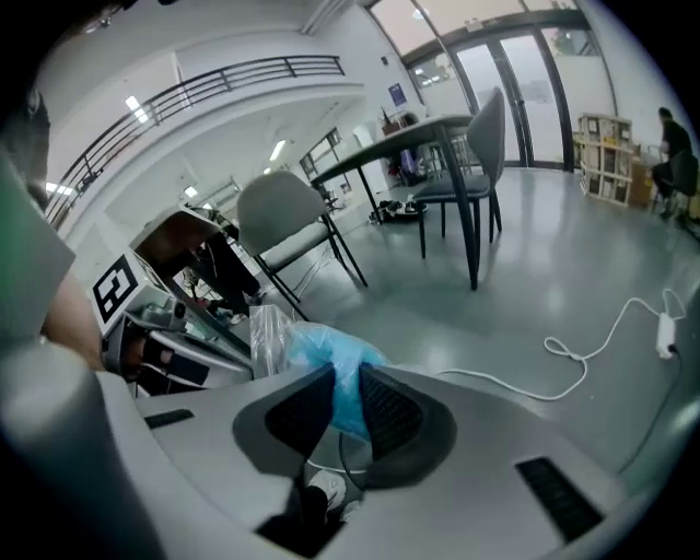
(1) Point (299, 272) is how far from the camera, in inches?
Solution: 61.1 in
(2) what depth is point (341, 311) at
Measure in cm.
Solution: 88.9 cm
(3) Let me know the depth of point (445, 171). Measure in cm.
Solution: 259.1 cm
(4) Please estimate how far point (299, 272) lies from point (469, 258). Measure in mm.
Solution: 1368 mm
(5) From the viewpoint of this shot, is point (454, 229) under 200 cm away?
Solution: Yes
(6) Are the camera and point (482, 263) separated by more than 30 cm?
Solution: Yes
